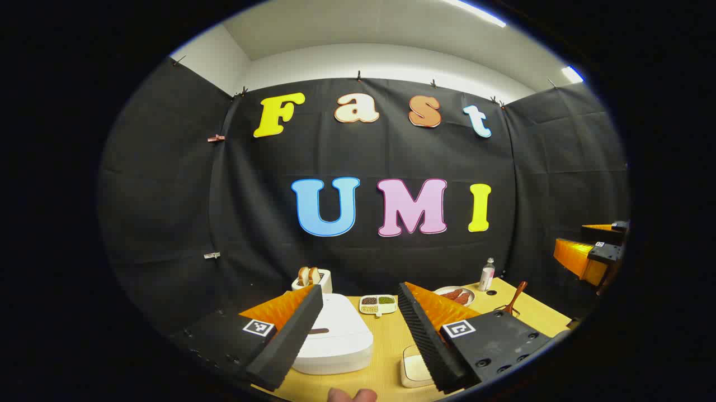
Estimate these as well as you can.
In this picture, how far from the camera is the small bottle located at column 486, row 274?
Close to 603 millimeters.
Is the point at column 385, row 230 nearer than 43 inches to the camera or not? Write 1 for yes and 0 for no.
1
